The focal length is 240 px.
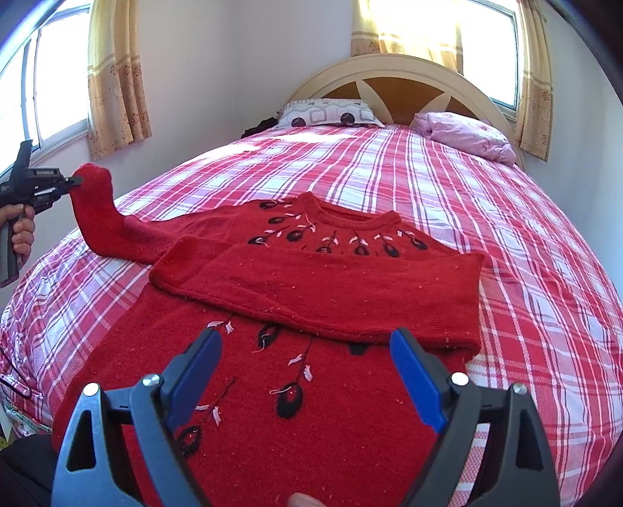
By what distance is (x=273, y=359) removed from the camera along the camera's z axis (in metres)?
0.192

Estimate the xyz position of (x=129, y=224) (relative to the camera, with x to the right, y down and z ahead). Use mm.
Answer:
(-321, -78, 350)

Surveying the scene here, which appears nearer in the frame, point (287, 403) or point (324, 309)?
point (287, 403)

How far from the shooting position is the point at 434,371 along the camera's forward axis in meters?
0.074

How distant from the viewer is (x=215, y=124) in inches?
64.41

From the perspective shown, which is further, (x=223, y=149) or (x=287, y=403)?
(x=223, y=149)

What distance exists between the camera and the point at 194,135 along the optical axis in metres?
1.491

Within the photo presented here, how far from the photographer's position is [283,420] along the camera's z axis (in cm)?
14.9

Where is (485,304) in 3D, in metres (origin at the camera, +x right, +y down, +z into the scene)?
(0.216, 0.045, 0.224)

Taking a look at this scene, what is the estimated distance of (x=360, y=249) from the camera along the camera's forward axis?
30.7cm

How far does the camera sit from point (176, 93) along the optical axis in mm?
1192

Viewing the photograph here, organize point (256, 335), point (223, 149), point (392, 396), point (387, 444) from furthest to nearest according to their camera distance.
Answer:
point (223, 149)
point (256, 335)
point (392, 396)
point (387, 444)

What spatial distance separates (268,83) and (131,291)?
195.4cm

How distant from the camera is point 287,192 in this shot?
449 mm

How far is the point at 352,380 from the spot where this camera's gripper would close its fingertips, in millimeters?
77

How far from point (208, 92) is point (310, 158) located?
60.76 inches

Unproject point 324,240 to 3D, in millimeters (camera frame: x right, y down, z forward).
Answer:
(27, -35, 322)

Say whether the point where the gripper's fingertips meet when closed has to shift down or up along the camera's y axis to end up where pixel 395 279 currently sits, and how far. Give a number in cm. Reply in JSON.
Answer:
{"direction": "up", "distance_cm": 2.3}

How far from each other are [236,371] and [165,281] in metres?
0.150

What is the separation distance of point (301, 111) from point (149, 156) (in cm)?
102.6

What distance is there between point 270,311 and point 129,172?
1.547 metres

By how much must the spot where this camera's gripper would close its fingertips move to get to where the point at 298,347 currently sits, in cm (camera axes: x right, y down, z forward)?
(-0.6, 3.4, 7.2)

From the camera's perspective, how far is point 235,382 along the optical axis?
174 millimetres

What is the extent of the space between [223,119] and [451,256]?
2.085m

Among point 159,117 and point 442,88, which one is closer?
point 442,88

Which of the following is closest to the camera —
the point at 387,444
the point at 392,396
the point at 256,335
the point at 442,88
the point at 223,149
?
the point at 387,444

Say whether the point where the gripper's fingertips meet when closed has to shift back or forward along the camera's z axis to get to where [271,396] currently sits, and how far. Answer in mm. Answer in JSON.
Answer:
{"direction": "forward", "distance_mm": 36}
